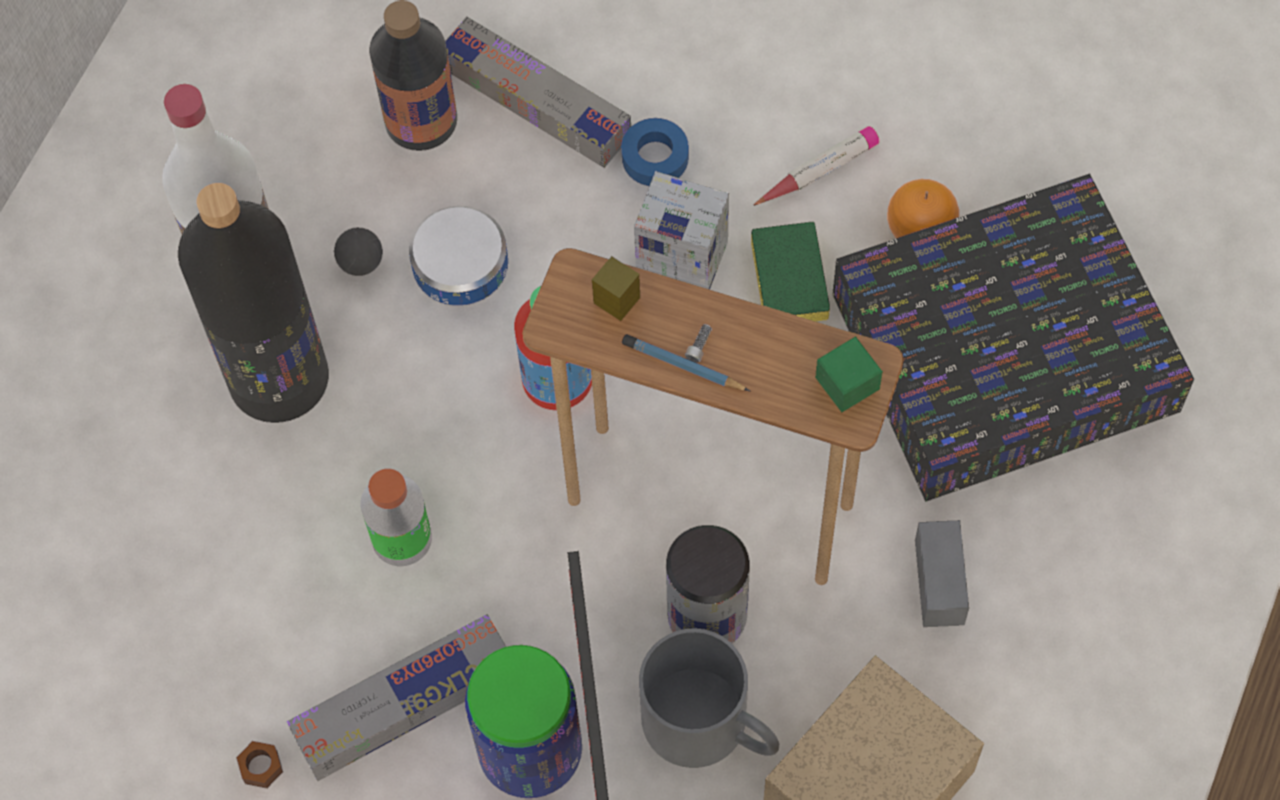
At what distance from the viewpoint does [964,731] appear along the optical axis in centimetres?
196.2

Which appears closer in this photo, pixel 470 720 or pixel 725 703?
pixel 470 720

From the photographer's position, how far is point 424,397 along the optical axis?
2180mm

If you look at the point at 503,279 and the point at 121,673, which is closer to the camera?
the point at 121,673

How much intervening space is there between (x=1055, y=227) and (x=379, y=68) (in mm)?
594

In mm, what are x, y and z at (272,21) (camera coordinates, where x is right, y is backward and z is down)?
(-340, -2344, -350)

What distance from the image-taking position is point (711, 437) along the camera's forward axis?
7.081 feet

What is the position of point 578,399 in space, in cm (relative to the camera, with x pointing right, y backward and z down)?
(-5.3, -216.7, 0.0)

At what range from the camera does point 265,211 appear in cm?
197.7

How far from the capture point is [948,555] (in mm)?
2064

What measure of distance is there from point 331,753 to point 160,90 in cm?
66.8

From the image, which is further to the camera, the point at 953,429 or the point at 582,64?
the point at 582,64

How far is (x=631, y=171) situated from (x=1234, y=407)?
22.18 inches

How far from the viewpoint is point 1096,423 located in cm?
210.8

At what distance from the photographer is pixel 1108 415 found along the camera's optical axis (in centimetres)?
210.1

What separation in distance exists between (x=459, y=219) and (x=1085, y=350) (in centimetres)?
55.1

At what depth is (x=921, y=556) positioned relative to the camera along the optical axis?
6.782 feet
